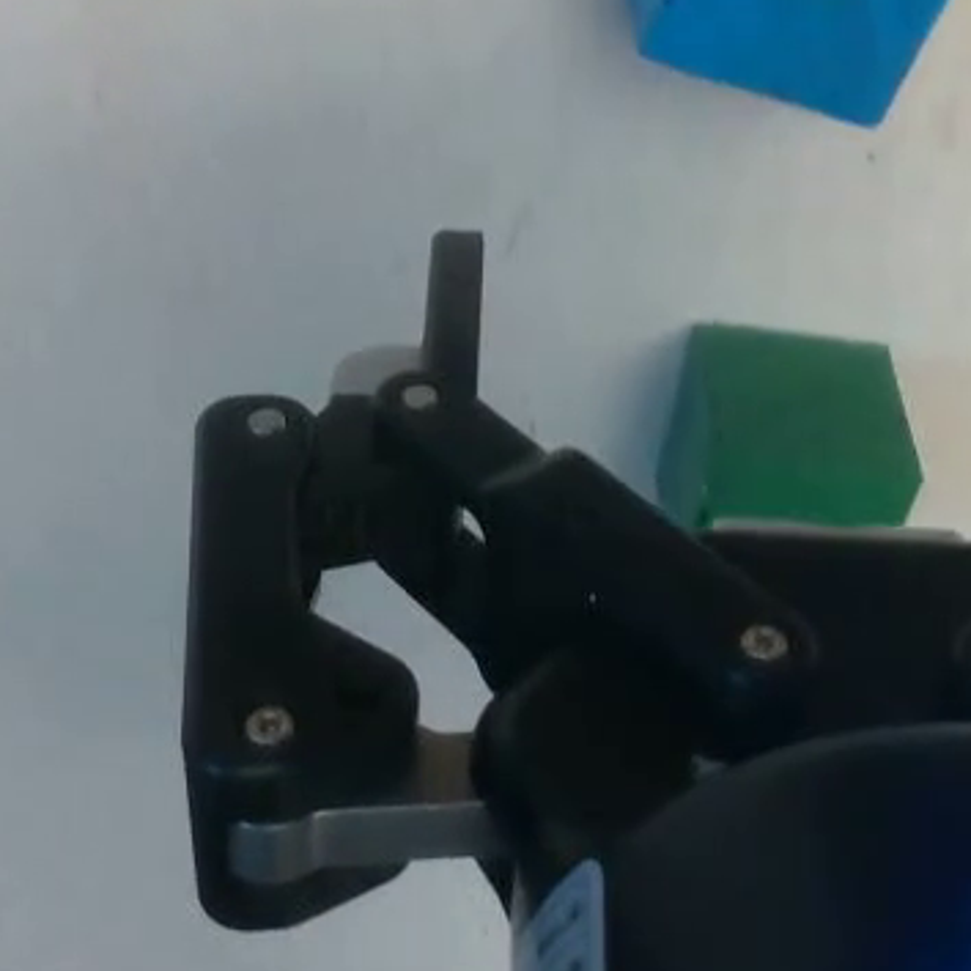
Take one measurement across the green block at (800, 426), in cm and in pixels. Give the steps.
True size ≈ 5.9 cm
Endpoints: (667, 426), (909, 426)
Size in the image = 909 - 667 = 242 px
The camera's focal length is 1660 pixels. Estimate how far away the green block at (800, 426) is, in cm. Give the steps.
Distance = focal length × true size / size in the image = 1660 × 5.9 / 242 = 40.5 cm
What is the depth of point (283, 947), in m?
0.591
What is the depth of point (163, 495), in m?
0.441
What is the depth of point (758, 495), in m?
0.374
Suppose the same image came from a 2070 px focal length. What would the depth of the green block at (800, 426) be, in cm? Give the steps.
Distance = focal length × true size / size in the image = 2070 × 5.9 / 242 = 50.5 cm
